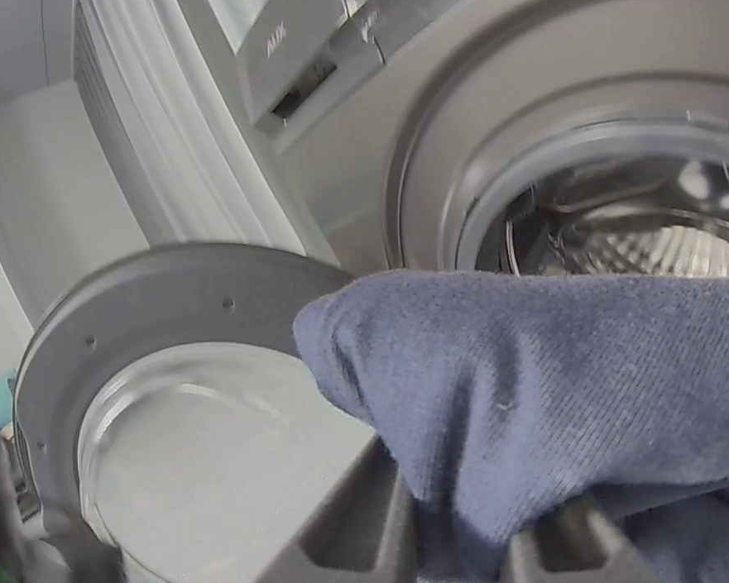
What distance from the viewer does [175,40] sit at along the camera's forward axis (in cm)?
132.9

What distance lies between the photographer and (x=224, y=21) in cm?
121.6

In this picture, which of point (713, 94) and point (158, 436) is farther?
point (158, 436)

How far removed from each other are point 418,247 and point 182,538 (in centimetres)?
36.2

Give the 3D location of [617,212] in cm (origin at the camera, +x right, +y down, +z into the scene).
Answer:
(33.5, -9.3, 50.3)

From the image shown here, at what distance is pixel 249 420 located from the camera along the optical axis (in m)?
0.379

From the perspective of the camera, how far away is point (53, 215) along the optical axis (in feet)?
11.962

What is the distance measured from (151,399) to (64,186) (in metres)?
4.383

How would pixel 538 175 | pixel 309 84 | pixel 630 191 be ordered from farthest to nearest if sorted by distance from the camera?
1. pixel 630 191
2. pixel 309 84
3. pixel 538 175

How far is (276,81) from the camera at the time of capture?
35.2cm

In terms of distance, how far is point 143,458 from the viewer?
1.233 ft

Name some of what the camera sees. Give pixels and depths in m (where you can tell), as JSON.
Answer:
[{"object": "drum", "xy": [664, 227], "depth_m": 0.461}, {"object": "blue garment", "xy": [631, 409]}]

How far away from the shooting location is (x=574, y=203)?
21.47 inches

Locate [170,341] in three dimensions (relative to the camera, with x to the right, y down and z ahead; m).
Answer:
(-0.164, 0.047, 0.366)

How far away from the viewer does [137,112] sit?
2123mm

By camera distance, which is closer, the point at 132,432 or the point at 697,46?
the point at 697,46

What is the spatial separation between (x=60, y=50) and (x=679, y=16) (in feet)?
15.538
